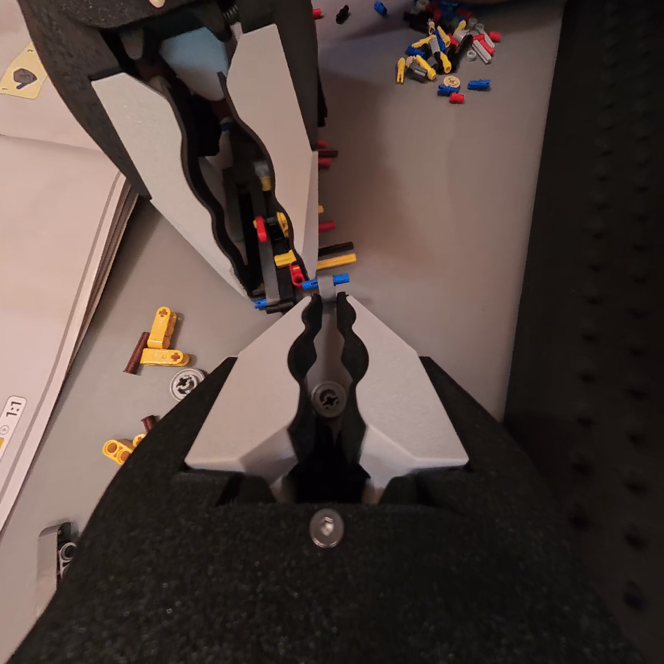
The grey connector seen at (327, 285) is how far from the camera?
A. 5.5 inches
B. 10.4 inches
A
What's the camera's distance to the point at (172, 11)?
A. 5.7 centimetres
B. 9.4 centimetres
B
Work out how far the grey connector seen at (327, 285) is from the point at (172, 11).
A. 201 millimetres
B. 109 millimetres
B
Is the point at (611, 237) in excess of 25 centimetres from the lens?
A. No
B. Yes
A
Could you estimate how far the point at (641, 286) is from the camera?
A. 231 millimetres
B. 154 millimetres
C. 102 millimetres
B
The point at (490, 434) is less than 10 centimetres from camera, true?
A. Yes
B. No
A
